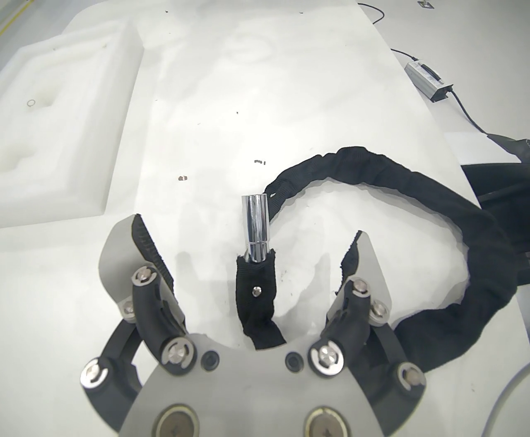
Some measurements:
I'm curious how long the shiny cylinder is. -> about 4.3 cm
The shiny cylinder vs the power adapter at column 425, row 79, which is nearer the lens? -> the shiny cylinder
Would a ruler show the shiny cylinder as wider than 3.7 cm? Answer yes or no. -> no
